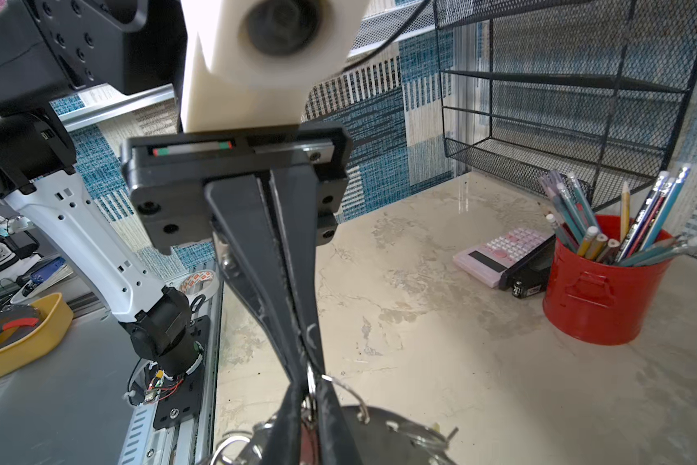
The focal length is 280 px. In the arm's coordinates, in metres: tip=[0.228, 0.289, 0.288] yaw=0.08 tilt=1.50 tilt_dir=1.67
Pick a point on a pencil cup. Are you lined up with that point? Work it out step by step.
Pencil cup: pixel (598, 298)
Spot straight below the gripper: (308, 402)
Error right in the picture ≈ 0.278 m
Error up in the picture ≈ 0.170 m
Picture right, in the arm's axes = (cos(yaw), sin(yaw)) = (cos(0.08), sin(0.08)) = (0.997, 0.080)
Picture up, in the arm's axes = (-sin(yaw), cos(yaw)) = (-0.080, 0.997)
Move = error right × picture right + error up × picture up = 0.278 × (0.997, 0.080) + 0.170 × (-0.080, 0.997) = (0.264, 0.192) m
New position = tip + move = (0.228, 0.289) + (0.264, 0.192) = (0.492, 0.481) m
Length of the move = √(0.264² + 0.192²) = 0.326 m
Lined up (within 0.02 m)? 0.326 ≥ 0.02, so no
